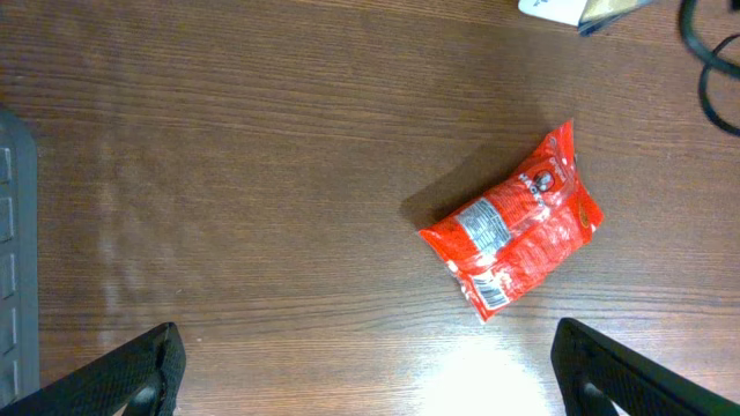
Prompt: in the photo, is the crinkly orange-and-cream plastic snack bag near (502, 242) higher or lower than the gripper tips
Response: higher

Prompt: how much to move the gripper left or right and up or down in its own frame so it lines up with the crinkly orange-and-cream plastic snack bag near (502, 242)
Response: right: 10.9 cm, down: 9.0 cm

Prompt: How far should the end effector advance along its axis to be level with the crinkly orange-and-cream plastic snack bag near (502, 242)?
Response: ~19.7 cm

